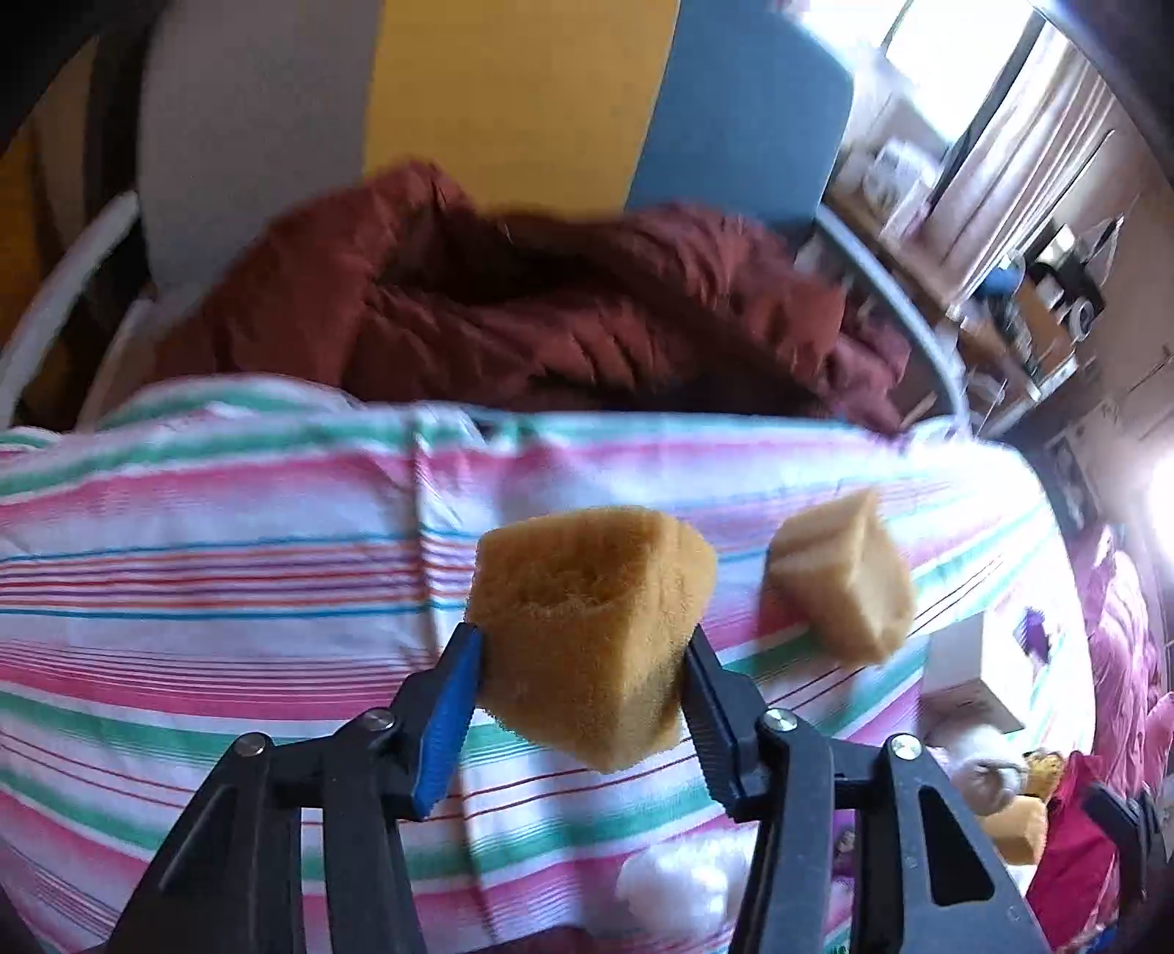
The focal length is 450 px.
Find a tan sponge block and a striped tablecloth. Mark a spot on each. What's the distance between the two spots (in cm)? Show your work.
Tan sponge block: at (594, 602), depth ≈ 10.0 cm
Striped tablecloth: at (219, 551), depth ≈ 14.6 cm
Gap across the image ≈ 15.4 cm
Depth gap = 14.6 − 10.0 = 4.6 cm
Total distance = √(gap across the image² + depth gap²) = √(15.4² + 4.6²) = 16.1 cm
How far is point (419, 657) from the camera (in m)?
0.15
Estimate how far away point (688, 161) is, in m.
0.51
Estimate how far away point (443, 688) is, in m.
0.09
